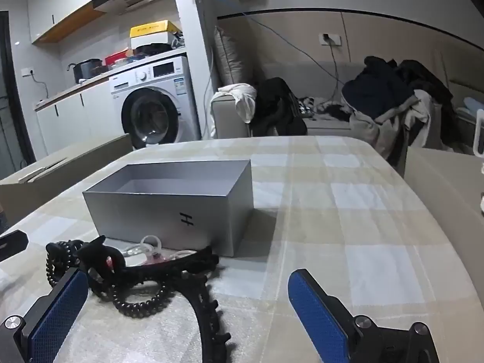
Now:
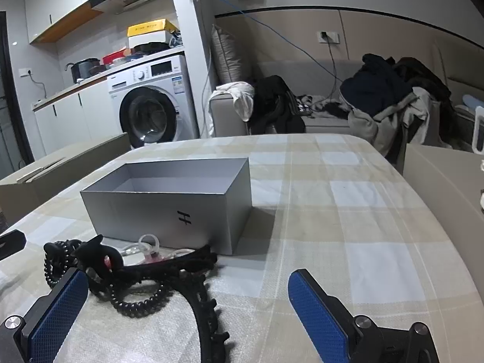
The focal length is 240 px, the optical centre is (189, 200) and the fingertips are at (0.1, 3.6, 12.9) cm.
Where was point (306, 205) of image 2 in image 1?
[307, 207]
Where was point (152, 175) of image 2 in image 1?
[154, 176]
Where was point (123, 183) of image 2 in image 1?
[125, 184]
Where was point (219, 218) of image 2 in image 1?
[220, 220]
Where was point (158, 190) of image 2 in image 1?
[160, 191]
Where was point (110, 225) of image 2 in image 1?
[113, 226]
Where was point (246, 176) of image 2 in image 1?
[248, 178]
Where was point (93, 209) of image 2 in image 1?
[96, 210]
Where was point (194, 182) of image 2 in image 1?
[197, 184]
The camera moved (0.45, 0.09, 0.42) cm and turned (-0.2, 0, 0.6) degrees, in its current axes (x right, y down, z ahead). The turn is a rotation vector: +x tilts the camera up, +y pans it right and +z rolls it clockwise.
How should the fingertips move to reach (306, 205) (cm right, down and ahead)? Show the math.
Same point in image 1: (307, 207)
Lens distortion: too large to triangulate
Depth: about 27.3 cm
Right of the camera: about 14.6 cm
Down from the camera: about 0.6 cm
From the fingertips = (right, down, depth) - fingertips = (14.6, 0.6, 27.3) - (0.1, 3.6, 12.9) = (14.5, -3.0, 14.4) cm
Between the fingers? no
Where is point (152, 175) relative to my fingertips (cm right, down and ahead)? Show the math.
Same point in image 1: (154, 176)
Lens distortion: small
With the camera's turn undone = (154, 176) rotated by (0.2, 0, -0.6) degrees = (154, 176)
Shift in x = 154 - 152 = 2 px, too small to triangulate
Depth: about 33.6 cm
Right of the camera = (x - centre x) * depth / focal length = (152 - 189) * 33.6 / 240 = -5.2 cm
Down from the camera = (y - centre y) * depth / focal length = (175 - 200) * 33.6 / 240 = -3.5 cm
From the fingertips = (right, down, depth) - fingertips = (-5.2, -3.5, 33.6) - (0.1, 3.6, 12.9) = (-5.3, -7.1, 20.7) cm
Between the fingers? no
